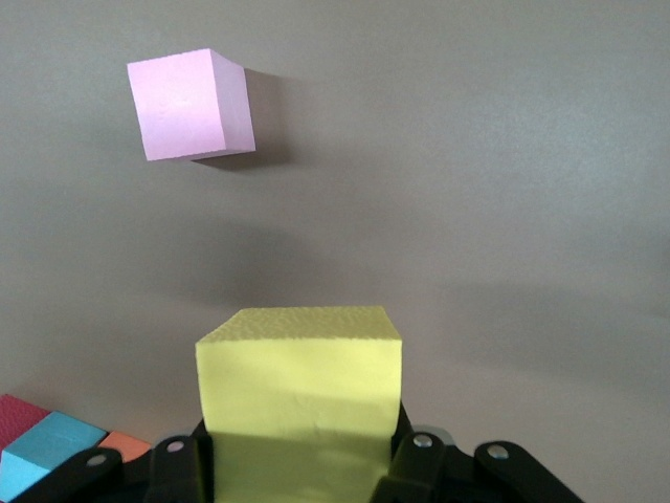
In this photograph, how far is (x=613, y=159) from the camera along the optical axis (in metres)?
0.284

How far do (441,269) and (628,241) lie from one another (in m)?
0.136

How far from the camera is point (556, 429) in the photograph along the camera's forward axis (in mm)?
338

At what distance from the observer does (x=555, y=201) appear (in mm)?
297

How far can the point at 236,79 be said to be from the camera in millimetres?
294

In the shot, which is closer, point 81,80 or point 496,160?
point 496,160

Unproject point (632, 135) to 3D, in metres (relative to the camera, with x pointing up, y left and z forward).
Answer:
(0.082, -0.206, 0.279)

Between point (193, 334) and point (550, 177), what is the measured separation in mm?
325

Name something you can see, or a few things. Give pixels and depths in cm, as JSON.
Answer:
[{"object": "yellow foam cube", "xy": [300, 403], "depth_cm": 11.3}]

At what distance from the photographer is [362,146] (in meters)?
0.310

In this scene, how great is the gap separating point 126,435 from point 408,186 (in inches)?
14.77

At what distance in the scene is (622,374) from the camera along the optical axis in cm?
31.9

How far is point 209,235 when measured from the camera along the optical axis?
0.346 metres

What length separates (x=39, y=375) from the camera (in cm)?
41.3

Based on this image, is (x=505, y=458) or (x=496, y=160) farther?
(x=496, y=160)

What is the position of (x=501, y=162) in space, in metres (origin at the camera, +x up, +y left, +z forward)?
(0.066, -0.121, 0.297)

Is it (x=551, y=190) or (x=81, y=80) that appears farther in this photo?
(x=81, y=80)

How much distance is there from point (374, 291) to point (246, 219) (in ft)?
0.400
